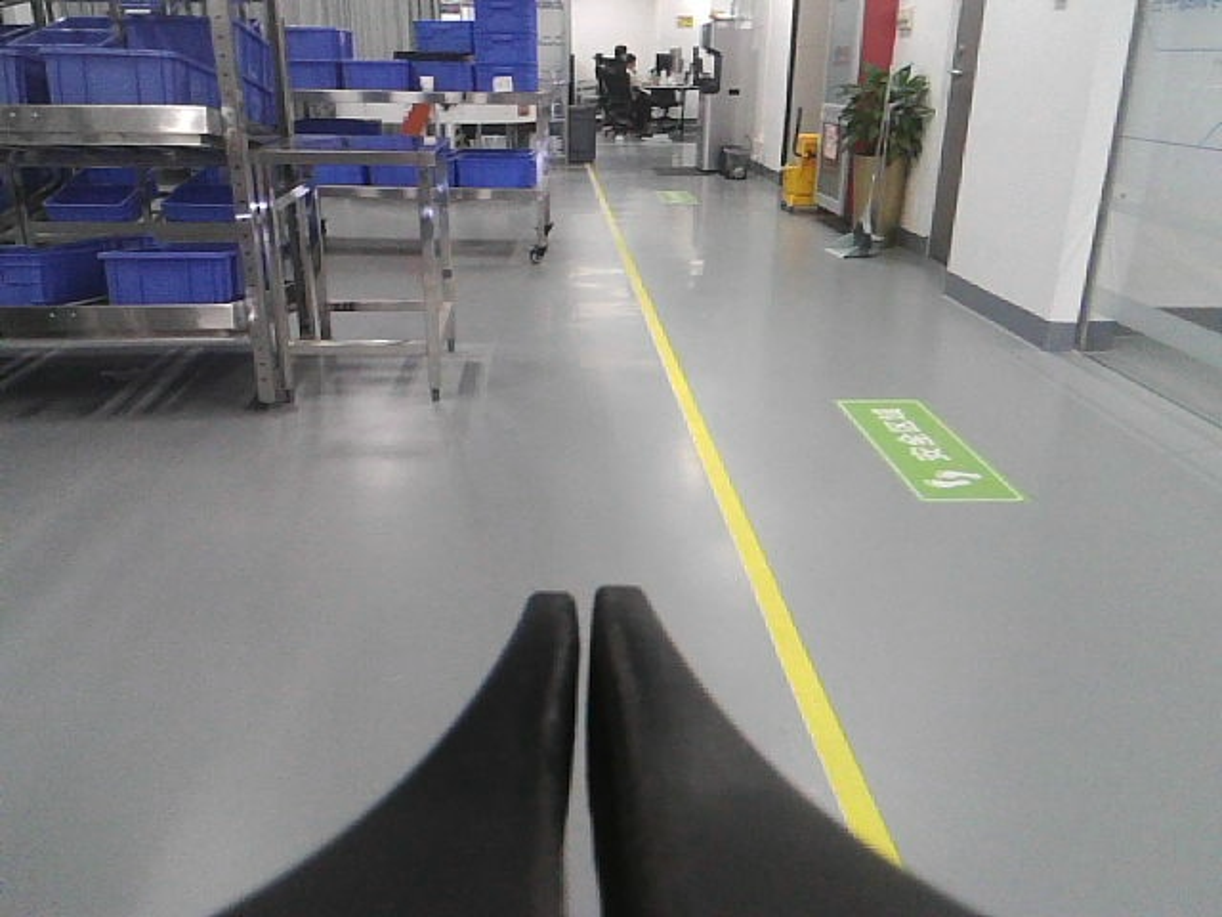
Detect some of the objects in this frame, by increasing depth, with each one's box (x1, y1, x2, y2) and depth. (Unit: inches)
1. black office chair: [588, 586, 972, 917]; 2.9 in
2. black office chair: [220, 594, 579, 917]; 2.9 in
3. metal shelving rack: [0, 0, 292, 405]; 97.0 in
4. blue plastic crate: [99, 243, 244, 306]; 104.6 in
5. blue plastic crate: [0, 239, 143, 306]; 108.6 in

